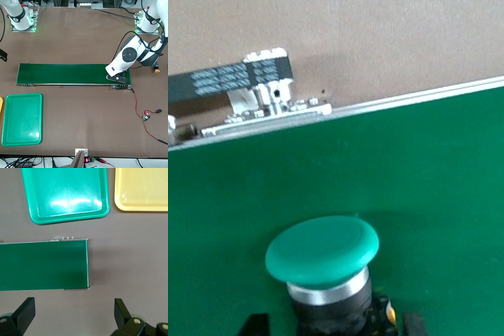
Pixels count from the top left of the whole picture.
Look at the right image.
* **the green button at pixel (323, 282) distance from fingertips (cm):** 4.2
